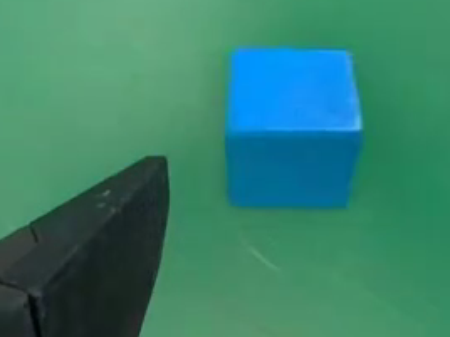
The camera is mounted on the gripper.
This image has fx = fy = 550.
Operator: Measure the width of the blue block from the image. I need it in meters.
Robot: 0.029
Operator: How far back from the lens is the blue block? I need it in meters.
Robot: 0.117
